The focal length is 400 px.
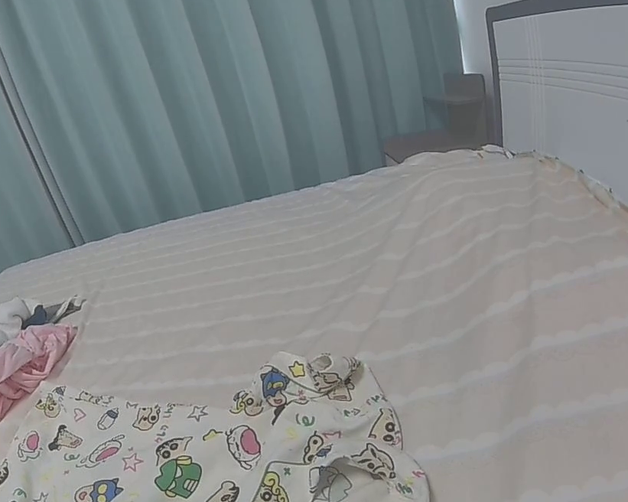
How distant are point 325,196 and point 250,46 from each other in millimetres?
673

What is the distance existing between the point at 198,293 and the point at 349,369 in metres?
0.432

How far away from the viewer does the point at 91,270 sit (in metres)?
1.088

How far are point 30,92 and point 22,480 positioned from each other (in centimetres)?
161.9

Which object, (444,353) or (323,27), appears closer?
(444,353)

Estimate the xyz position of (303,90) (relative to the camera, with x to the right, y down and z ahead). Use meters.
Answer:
(-0.026, -0.600, 1.494)

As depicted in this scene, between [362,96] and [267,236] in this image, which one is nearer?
[267,236]

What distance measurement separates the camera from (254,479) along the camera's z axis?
0.338 m

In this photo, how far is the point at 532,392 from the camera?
0.354m

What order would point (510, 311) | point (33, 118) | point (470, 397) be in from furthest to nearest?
point (33, 118)
point (510, 311)
point (470, 397)

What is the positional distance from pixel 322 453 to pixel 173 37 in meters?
1.516

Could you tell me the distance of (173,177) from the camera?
1578 mm

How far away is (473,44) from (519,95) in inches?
14.66

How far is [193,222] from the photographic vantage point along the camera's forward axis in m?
1.280

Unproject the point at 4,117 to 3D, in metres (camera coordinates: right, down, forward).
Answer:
(-1.276, -0.657, 1.391)

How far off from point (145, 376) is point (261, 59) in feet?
4.114

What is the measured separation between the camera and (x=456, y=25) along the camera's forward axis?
1462 millimetres

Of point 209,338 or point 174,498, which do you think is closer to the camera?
point 174,498

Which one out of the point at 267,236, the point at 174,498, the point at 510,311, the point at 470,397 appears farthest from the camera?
the point at 267,236

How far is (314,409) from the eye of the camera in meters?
0.398

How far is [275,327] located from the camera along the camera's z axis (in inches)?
24.10

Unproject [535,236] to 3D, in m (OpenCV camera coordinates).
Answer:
(0.307, -0.031, 0.538)

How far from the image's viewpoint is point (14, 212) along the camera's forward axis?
1.564 m
